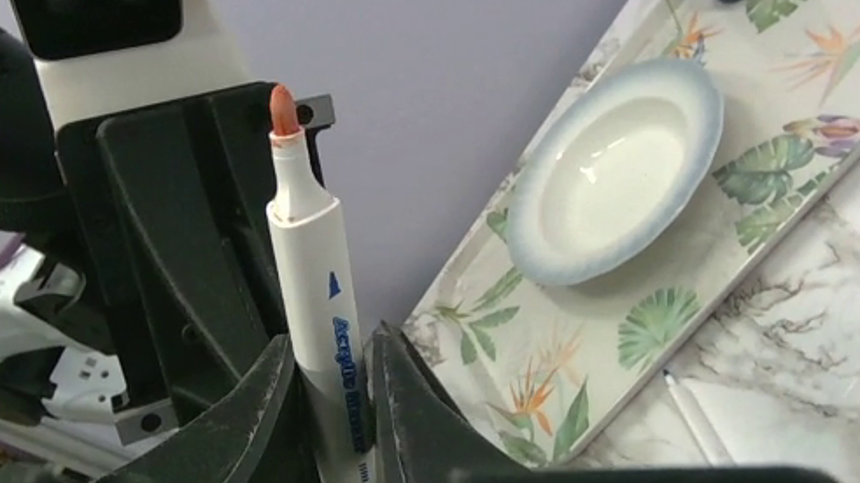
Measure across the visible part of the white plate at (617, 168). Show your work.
Real span ~ 20.4 cm
Edges: (518, 267), (708, 76)
Span in pixels = sqrt((708 - 518)**2 + (267 - 76)**2) = 269 px
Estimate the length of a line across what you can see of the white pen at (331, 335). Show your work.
Real span ~ 1.2 cm
Edges: (293, 342), (357, 332)
Span in pixels = sqrt((357 - 293)**2 + (342 - 332)**2) = 65 px
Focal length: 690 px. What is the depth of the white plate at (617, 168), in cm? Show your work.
Distance from the camera = focal length * real span / span in pixels = 690 * 20.4 / 269 = 52.3 cm
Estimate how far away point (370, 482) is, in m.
0.14
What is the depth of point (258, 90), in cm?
18.1
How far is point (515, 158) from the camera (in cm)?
80.6
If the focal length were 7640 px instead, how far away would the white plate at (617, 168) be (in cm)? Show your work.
Distance from the camera = focal length * real span / span in pixels = 7640 * 20.4 / 269 = 579.4 cm
